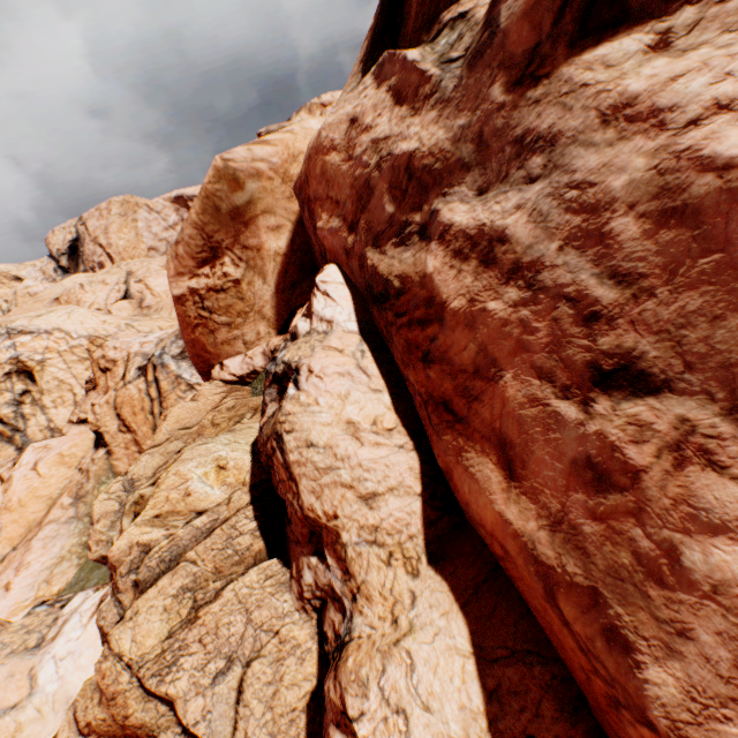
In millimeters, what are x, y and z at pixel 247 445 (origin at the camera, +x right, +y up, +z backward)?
(-1419, -895, -4305)

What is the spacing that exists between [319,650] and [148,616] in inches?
68.4

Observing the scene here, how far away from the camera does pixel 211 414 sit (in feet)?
16.6

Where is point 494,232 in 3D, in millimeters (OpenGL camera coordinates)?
(756, 826, -2230)

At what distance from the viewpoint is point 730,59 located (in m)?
1.56

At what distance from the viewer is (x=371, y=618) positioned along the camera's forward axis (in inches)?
106

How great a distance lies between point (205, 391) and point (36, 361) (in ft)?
123

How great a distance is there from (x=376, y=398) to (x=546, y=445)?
4.65 ft

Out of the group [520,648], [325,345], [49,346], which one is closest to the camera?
[520,648]

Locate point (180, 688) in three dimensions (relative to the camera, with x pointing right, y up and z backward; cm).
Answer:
(-168, -285, -329)

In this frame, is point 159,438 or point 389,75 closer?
point 389,75

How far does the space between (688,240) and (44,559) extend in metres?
26.4

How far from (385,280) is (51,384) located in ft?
133

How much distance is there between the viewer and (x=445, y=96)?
282 centimetres

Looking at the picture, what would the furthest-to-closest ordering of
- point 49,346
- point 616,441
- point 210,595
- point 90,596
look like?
1. point 49,346
2. point 90,596
3. point 210,595
4. point 616,441

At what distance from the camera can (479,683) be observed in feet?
7.42

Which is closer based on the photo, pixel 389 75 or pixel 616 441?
pixel 616 441

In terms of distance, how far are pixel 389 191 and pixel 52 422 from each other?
132ft

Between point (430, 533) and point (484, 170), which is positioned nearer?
point (484, 170)

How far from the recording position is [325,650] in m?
2.95

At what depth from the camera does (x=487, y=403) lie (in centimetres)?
232

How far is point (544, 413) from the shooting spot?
6.47 feet

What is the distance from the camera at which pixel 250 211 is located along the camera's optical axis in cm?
507
